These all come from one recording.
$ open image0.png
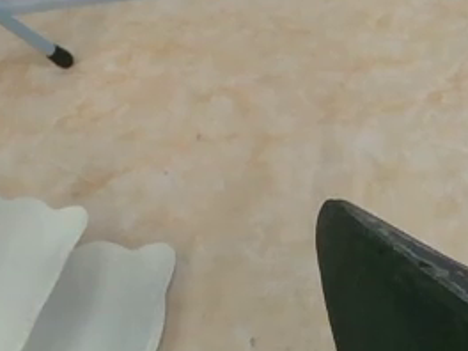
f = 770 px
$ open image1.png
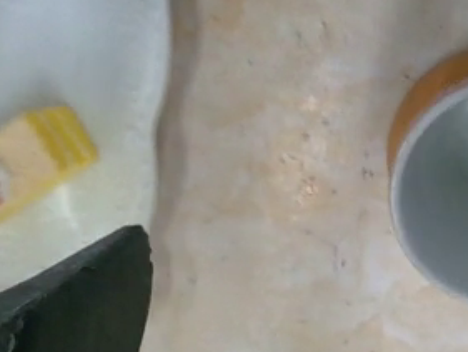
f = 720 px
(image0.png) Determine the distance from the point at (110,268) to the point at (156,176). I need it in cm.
10.1 cm.
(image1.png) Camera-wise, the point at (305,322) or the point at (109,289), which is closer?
The point at (109,289).
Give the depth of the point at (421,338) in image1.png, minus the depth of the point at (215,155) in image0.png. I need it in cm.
-38.5 cm.
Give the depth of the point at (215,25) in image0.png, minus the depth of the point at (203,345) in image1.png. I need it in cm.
45.1 cm.
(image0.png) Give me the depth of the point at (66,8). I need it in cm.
86.9 cm.
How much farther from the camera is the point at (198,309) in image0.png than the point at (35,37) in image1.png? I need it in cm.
28.8 cm.
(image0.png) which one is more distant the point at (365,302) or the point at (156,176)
The point at (156,176).
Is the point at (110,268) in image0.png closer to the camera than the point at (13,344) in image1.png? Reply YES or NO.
NO.
